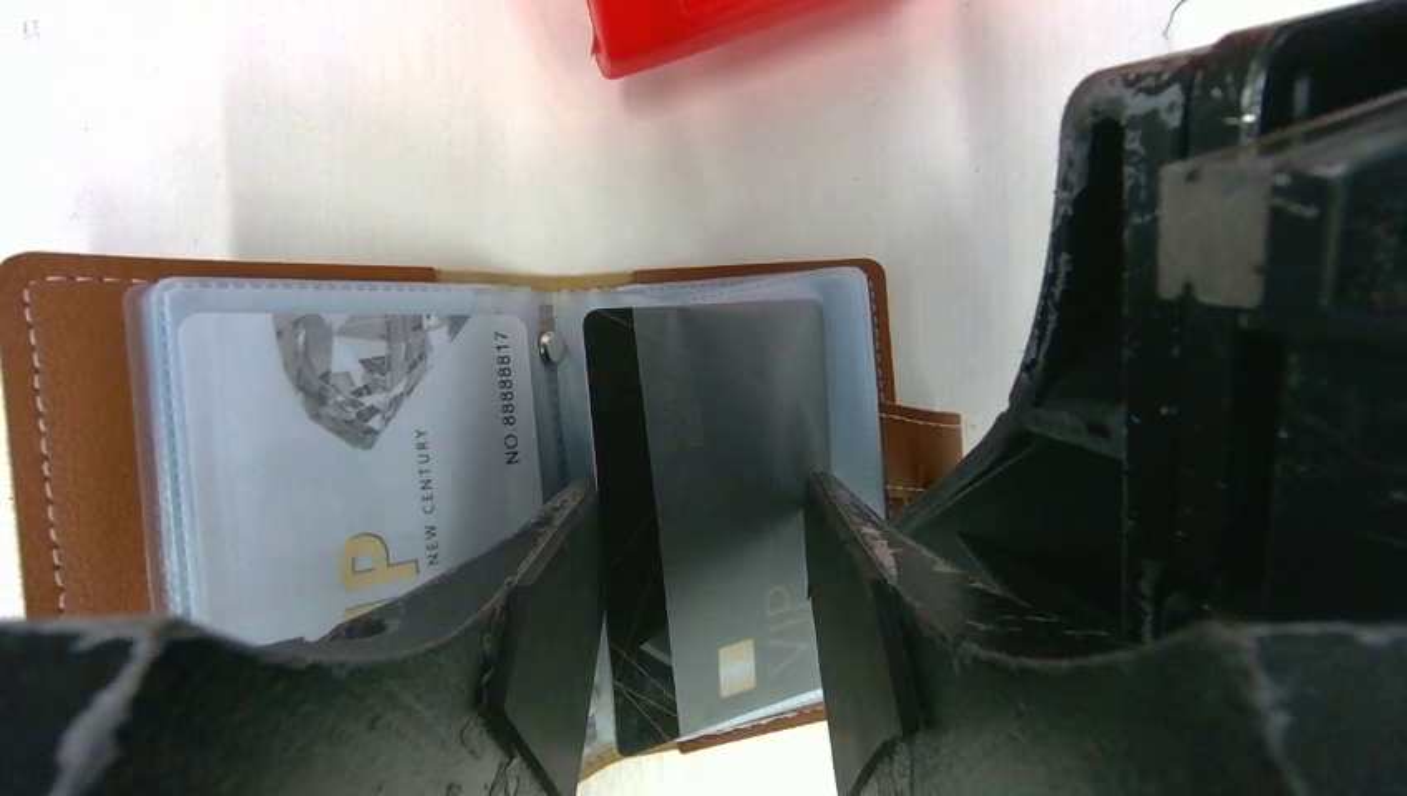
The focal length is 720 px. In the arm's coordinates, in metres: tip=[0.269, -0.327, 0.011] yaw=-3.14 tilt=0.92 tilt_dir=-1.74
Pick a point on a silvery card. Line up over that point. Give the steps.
Silvery card: pixel (339, 390)
Spot straight below the gripper: (705, 489)
Offset right in the image ≈ -0.064 m
Offset up in the image ≈ 0.019 m
Image right, in the arm's axes = (cos(yaw), sin(yaw)) = (cos(-3.14), sin(-3.14)) = (-1.000, -0.002)
Image up, in the arm's axes = (-sin(yaw), cos(yaw)) = (0.002, -1.000)
Move = offset right × image right + offset up × image up = -0.064 × (-1.000, -0.002) + 0.019 × (0.002, -1.000) = (0.064, -0.019) m
Target = tip + move = (0.269, -0.327) + (0.064, -0.019) = (0.333, -0.346) m
Length of the move = √(0.064² + (-0.019)²) = 0.067 m
Lined up already (within 0.02 m)? 0.067 ≥ 0.02, so no
